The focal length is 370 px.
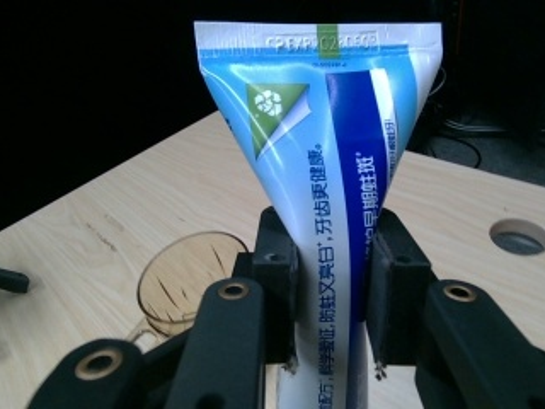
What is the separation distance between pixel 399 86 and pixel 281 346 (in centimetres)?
6.1

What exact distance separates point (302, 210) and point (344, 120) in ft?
0.07

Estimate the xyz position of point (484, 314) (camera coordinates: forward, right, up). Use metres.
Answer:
(0.060, 0.036, -0.018)

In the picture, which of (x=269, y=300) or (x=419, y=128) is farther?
(x=419, y=128)

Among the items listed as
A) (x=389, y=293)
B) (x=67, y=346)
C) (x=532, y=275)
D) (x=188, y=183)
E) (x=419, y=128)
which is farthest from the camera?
(x=419, y=128)

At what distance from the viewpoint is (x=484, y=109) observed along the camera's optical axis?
174.9 cm

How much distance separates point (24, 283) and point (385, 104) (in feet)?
1.49

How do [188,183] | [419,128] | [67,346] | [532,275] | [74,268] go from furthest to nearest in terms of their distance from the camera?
[419,128], [188,183], [74,268], [67,346], [532,275]

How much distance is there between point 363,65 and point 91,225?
496 millimetres

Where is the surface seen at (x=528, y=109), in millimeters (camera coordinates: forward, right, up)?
(1280, 921, 340)

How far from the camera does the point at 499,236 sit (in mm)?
351

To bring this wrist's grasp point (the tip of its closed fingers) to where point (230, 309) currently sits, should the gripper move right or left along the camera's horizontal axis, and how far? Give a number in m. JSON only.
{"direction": "left", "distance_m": 0.021}

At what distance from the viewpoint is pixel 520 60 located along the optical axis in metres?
1.29

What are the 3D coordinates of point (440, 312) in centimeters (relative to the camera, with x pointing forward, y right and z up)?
(6.2, 2.9, -1.9)

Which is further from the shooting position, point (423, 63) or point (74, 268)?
point (74, 268)

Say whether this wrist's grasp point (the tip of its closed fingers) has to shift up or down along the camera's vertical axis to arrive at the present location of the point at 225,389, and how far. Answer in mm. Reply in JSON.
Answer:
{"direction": "down", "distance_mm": 17}

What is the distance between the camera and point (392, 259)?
0.07 m

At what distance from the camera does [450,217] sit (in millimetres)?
369

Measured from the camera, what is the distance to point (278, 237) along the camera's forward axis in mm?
84

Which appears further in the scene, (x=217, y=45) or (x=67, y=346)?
(x=67, y=346)

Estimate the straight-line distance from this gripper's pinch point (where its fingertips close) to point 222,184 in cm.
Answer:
40.4

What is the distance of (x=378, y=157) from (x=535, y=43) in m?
1.49

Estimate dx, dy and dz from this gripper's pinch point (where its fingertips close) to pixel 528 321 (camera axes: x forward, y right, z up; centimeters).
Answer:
(15.8, 18.0, -8.2)

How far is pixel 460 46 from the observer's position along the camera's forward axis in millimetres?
1647

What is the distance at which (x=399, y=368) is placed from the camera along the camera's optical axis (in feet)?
0.87

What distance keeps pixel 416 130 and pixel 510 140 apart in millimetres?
429

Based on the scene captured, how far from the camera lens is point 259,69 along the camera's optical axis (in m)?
0.08
